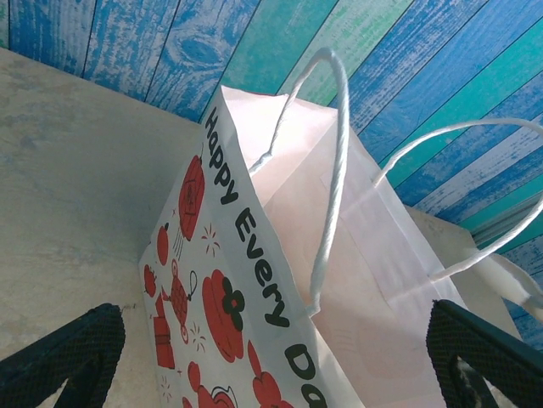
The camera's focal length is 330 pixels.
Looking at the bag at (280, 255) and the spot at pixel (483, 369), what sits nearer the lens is the spot at pixel (483, 369).
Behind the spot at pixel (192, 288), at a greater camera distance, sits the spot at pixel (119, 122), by 25 cm.
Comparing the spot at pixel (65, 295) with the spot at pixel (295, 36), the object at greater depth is the spot at pixel (295, 36).
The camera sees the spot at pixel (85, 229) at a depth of 37 cm.
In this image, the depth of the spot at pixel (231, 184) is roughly 18 cm.
